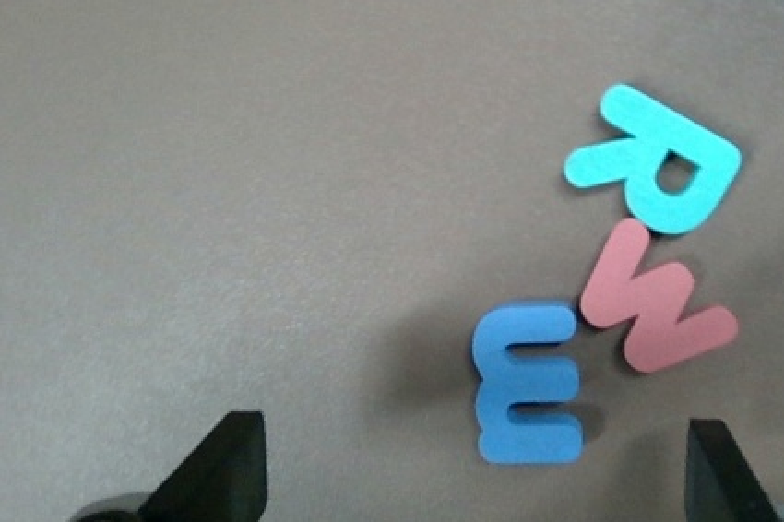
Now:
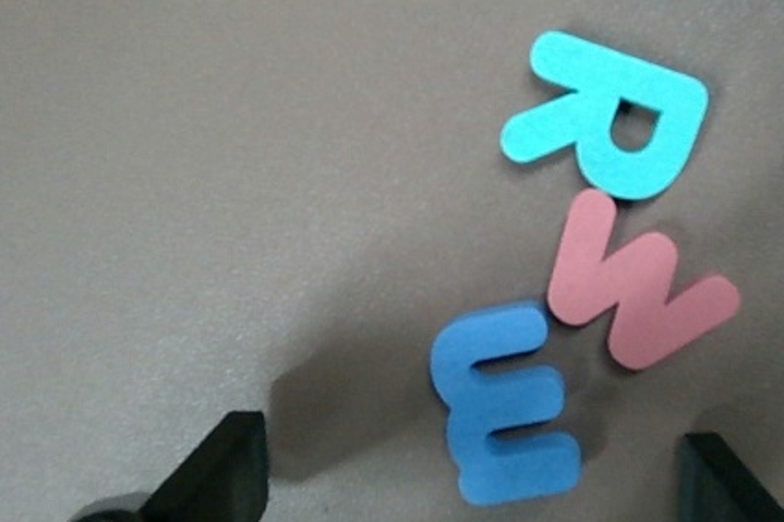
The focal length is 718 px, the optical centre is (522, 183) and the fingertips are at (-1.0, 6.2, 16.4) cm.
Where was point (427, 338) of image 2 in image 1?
[471, 318]
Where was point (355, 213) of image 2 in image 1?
[427, 203]
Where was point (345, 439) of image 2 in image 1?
[386, 391]
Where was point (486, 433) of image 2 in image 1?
[509, 404]
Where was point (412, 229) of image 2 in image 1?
[473, 225]
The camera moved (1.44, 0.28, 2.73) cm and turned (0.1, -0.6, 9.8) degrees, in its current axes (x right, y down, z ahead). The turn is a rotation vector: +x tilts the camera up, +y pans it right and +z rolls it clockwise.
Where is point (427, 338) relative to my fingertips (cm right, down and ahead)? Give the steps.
Same point in image 1: (471, 318)
Lens distortion: small
Corrected for the turn = (471, 318) rotated by (-0.1, 0.6, -9.8) degrees = (502, 325)
Shift in x = 502 - 427 = 75 px
Pixels from centre = 502 - 522 = -20 px
Depth = (focal length × move right - pixels from centre × move ahead) / shift = (718 × 1.44 - (-20) × 2.73) / 75 = (1033.92 - (-54.6)) / 75 = 1088.52 / 75 = 14.5 cm
Right of the camera = (x - centre x) × depth / focal length = (427 - 522) × 14.5 / 718 = -1.9 cm
Down from the camera = (y - centre y) × depth / focal length = (338 - 183) × 14.5 / 718 = 3.1 cm
From the fingertips = (right, down, depth) - fingertips = (-1.9, 3.1, 14.5) - (-1.0, 6.2, 16.4) = (-0.9, -3.1, -1.9) cm
Between the fingers? no
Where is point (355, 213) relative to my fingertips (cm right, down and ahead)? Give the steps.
Same point in image 1: (427, 203)
Lens distortion: small
Corrected for the turn = (427, 203) rotated by (-0.1, 0.6, -9.8) degrees = (439, 219)
Shift in x = 439 - 355 = 84 px
Pixels from centre = 439 - 522 = -83 px
Depth = (focal length × move right - pixels from centre × move ahead) / shift = (718 × 1.44 - (-83) × 2.73) / 84 = (1033.92 - (-226.59)) / 84 = 1260.51 / 84 = 15.0 cm
Right of the camera = (x - centre x) × depth / focal length = (355 - 522) × 15.0 / 718 = -3.5 cm
Down from the camera = (y - centre y) × depth / focal length = (213 - 183) × 15.0 / 718 = 0.6 cm
From the fingertips = (right, down, depth) - fingertips = (-3.5, 0.6, 15.0) - (-1.0, 6.2, 16.4) = (-2.5, -5.6, -1.4) cm
Between the fingers? no
